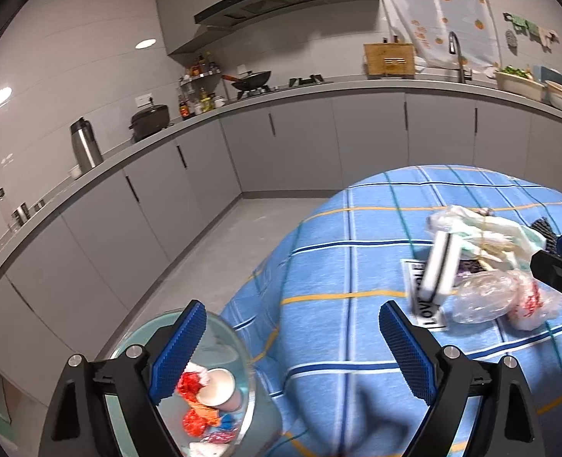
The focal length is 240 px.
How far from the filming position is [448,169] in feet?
1.328

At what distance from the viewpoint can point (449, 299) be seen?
0.188 meters

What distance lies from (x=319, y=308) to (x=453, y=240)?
0.143 metres

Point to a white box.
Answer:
(440, 277)

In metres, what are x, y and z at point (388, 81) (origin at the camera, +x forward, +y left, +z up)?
(0.999, -0.562, 0.793)

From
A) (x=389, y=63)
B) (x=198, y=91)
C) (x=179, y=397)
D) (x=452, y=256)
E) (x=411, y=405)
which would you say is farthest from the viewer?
(x=198, y=91)

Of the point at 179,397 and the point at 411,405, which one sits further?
the point at 179,397

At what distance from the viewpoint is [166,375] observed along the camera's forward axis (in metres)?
0.064

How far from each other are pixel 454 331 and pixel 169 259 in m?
1.411

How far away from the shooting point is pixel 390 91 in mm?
1040

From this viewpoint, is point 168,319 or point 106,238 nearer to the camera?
point 168,319

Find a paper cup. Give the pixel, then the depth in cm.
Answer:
[218, 385], 30.7 cm

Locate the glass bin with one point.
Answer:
(249, 410)

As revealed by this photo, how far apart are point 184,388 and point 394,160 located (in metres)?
1.444

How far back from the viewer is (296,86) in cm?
132.8

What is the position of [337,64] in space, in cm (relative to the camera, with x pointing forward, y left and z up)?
(148.9, -41.4, 127.8)

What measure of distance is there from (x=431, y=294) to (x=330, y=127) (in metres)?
1.334

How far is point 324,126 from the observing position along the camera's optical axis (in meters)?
1.328

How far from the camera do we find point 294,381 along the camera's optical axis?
174 millimetres

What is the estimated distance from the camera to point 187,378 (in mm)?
298
